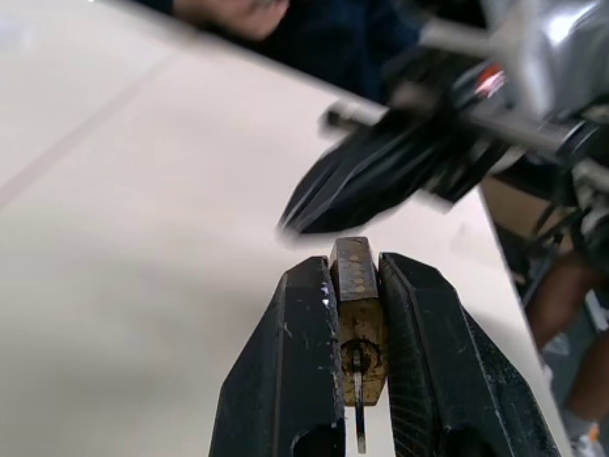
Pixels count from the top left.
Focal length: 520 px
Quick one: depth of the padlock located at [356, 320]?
Roughly 0.087 m from the viewpoint.
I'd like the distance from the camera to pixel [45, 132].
About 0.365 m from the camera.
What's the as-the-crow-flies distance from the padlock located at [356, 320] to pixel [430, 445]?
Close to 0.029 m.
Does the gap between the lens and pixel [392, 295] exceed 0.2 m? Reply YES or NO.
NO
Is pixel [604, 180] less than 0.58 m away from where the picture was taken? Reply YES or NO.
YES
